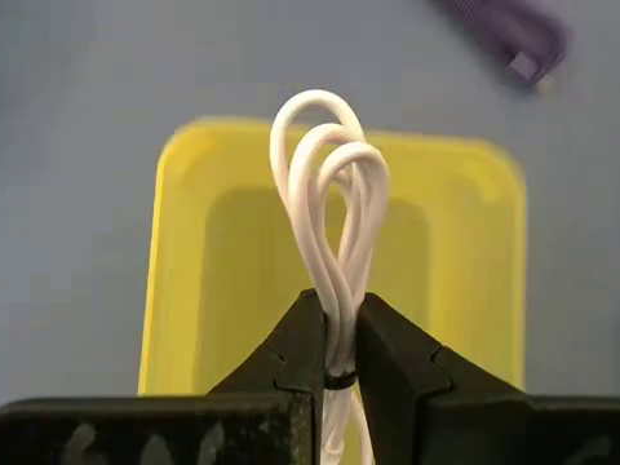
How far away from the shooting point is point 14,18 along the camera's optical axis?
0.673ft

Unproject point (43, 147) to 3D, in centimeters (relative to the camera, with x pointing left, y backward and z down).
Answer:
(13.1, -20.2, -4.2)

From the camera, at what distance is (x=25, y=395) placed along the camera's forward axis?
191 millimetres

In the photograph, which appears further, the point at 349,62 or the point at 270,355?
the point at 349,62

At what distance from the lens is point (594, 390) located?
22.1 centimetres

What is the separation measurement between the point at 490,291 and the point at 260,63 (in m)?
0.155

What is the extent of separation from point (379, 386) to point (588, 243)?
20.7cm

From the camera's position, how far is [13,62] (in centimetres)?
20.4

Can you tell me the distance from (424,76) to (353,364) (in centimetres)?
18.1

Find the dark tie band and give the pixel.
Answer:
[336,380]

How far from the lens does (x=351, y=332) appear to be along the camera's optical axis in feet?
0.296

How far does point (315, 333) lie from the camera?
0.256 ft

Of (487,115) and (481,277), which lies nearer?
(481,277)

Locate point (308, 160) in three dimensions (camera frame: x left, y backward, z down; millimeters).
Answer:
(0, -91, -16)

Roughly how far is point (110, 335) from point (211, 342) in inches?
1.90

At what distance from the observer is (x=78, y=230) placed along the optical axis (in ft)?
0.656

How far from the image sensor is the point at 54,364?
19.3 cm

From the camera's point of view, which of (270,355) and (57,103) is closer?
(270,355)
